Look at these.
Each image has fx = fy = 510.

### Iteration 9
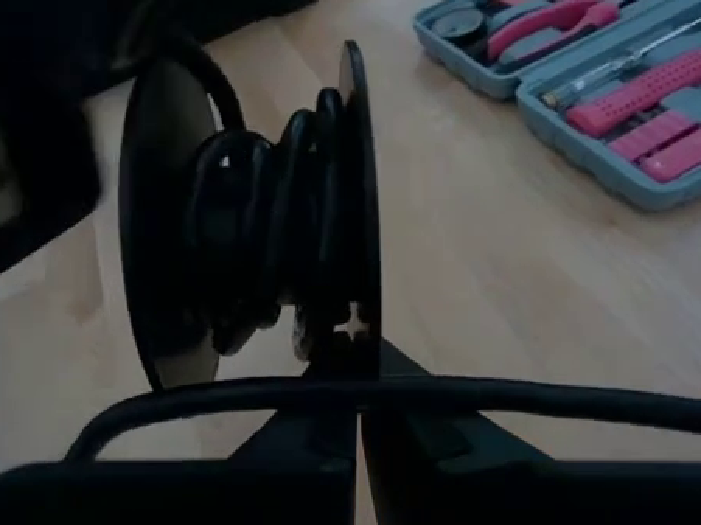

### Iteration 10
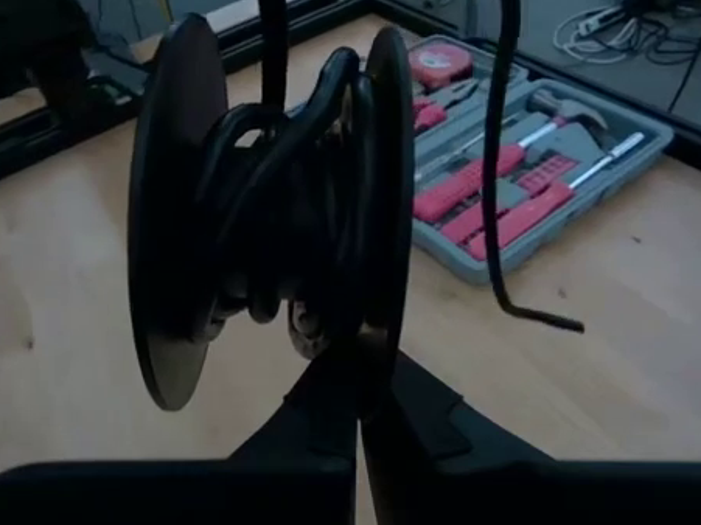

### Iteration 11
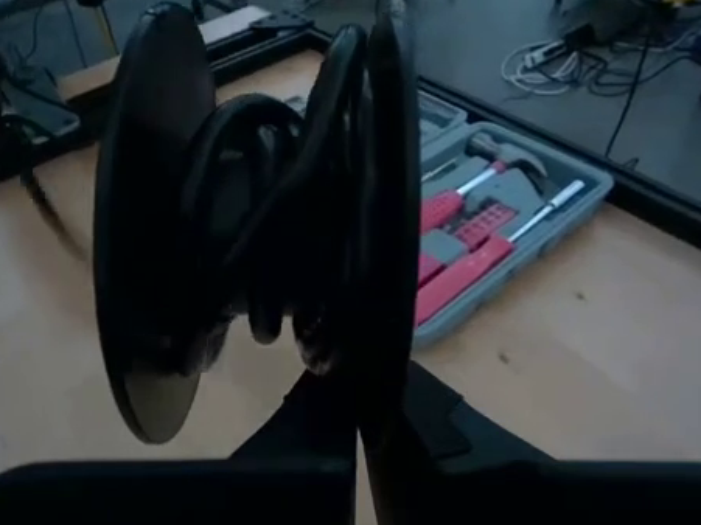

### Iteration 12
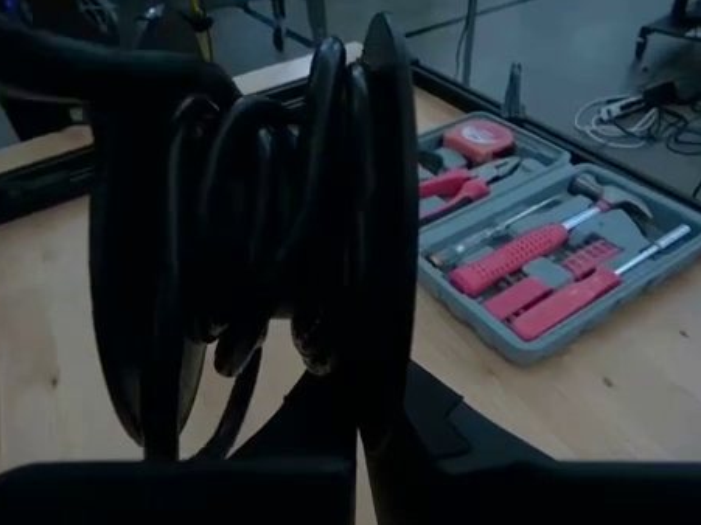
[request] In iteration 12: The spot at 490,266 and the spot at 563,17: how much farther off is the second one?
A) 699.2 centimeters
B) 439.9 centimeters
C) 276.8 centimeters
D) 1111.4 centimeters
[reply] C)
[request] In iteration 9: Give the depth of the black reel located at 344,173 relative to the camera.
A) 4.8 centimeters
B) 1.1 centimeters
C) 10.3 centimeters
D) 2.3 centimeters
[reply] C)
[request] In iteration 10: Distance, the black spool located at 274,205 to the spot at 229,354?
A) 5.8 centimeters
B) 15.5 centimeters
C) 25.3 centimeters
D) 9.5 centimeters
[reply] C)
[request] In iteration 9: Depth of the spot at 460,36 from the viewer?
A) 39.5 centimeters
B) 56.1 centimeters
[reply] A)
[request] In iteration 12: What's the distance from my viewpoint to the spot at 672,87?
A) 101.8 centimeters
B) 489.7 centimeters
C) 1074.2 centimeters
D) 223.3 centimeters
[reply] D)
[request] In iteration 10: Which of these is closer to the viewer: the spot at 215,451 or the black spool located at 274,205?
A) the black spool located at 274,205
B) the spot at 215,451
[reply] A)
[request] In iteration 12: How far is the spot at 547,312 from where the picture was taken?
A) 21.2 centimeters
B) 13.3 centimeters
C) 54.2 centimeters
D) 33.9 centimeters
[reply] D)
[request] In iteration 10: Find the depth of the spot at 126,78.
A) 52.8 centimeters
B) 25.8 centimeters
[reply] A)
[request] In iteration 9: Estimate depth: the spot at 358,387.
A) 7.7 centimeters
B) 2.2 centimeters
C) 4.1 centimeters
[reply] A)
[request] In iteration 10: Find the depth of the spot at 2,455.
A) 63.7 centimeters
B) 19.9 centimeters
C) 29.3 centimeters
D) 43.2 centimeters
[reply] C)
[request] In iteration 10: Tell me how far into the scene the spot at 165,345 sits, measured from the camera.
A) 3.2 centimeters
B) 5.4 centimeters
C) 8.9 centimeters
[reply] C)
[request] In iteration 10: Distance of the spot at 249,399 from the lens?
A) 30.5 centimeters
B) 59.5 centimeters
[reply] A)
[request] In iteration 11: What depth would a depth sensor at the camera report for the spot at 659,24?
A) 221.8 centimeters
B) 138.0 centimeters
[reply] A)
